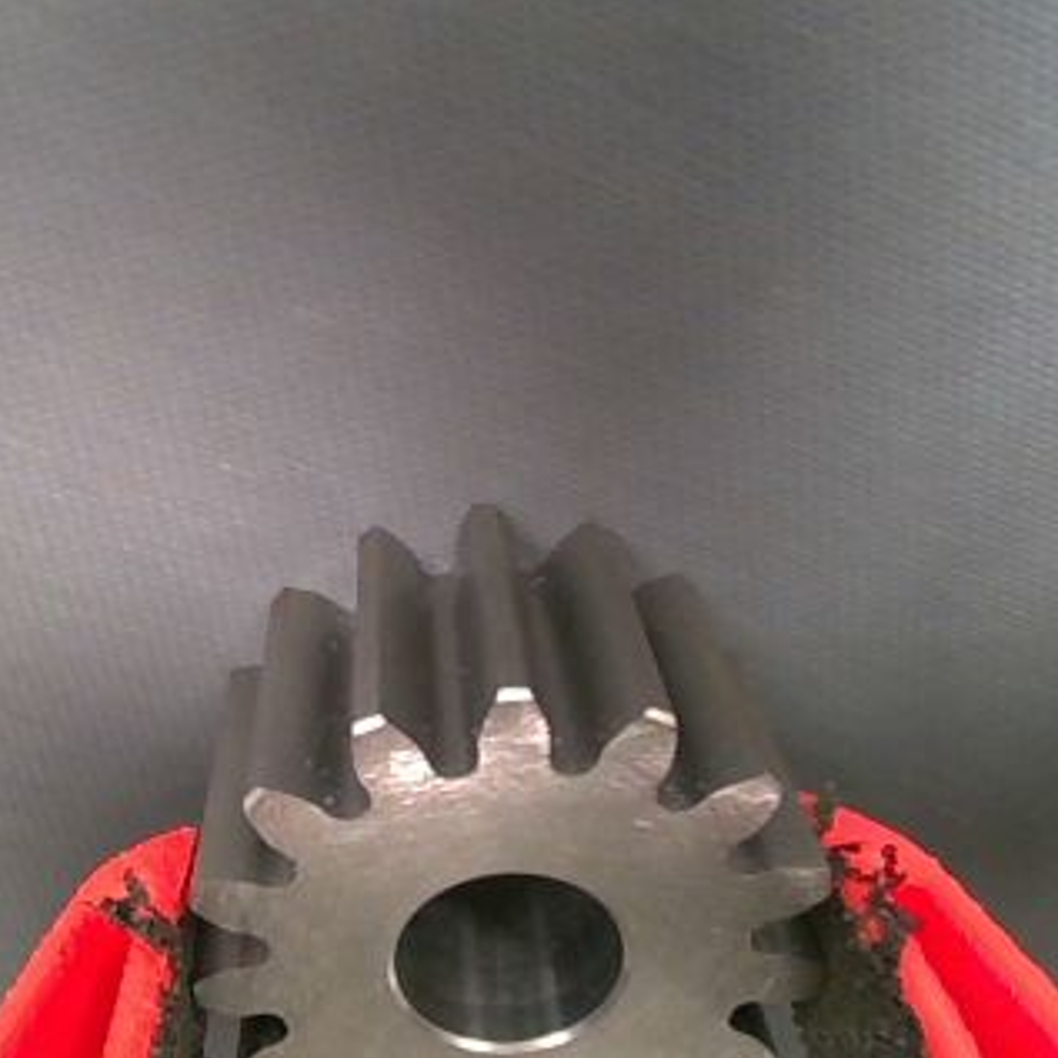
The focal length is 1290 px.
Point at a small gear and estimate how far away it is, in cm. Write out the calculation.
Position in the image: (508, 842)
Opposite edges: (207, 802), (824, 893)
Span in the image = √((824 - 207)² + (893 - 802)²) = 624 px
Real span ≈ 3.9 cm
Depth = focal length · real span / span in the image = 1290 · 3.9 / 624 = 8.1 cm
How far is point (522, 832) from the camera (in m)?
0.076
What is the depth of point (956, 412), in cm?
9.2
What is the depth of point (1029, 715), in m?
0.105
